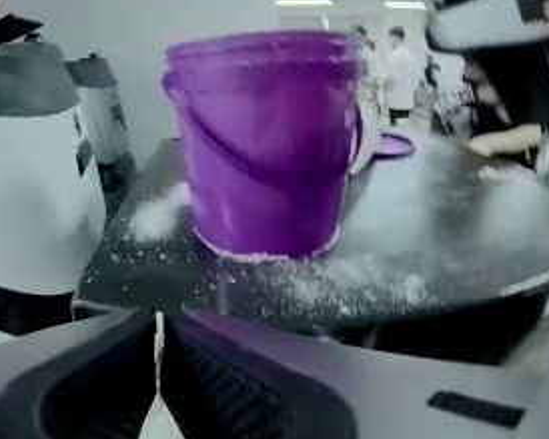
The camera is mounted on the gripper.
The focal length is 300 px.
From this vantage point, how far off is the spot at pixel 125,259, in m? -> about 0.231m
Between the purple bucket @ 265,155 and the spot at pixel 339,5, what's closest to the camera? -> the purple bucket @ 265,155
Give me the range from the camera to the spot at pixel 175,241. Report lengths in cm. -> about 26.3cm
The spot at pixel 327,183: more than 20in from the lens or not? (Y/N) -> N
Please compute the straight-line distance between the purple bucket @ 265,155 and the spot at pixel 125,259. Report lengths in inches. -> about 5.6in
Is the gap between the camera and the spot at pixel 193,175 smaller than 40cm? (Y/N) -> Y
